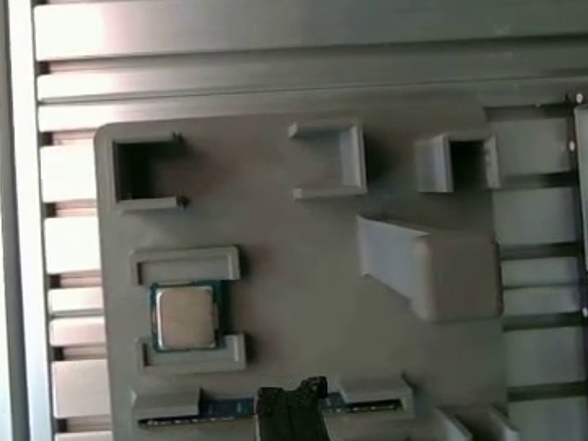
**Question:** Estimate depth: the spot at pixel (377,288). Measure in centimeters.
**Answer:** 36.6 cm

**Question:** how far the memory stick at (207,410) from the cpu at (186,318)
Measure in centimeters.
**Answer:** 5.0 cm

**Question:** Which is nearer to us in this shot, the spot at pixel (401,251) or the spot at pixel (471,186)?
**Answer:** the spot at pixel (401,251)

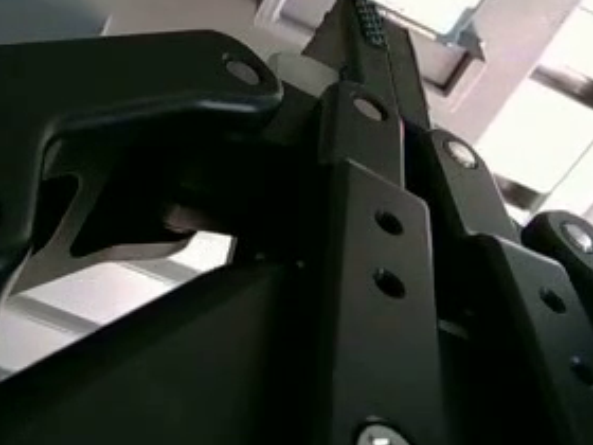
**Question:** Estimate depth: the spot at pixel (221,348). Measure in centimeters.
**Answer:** 8.0 cm

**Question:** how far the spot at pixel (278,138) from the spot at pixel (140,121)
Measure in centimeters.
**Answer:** 2.2 cm

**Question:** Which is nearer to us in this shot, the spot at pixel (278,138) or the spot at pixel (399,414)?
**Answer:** the spot at pixel (399,414)

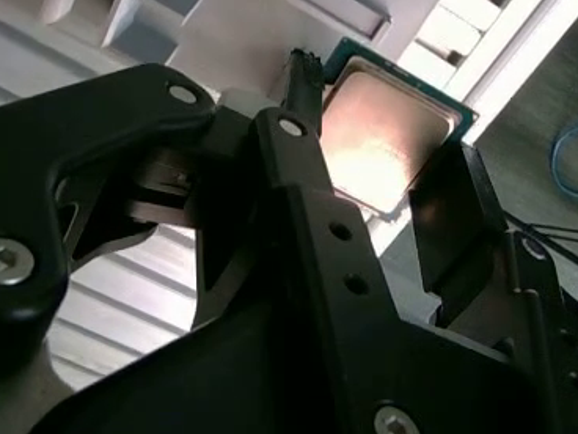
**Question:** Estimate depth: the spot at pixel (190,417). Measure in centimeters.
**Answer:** 6.6 cm

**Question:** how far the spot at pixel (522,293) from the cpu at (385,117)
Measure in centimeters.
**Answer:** 5.8 cm

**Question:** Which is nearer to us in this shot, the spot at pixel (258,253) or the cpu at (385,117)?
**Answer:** the spot at pixel (258,253)

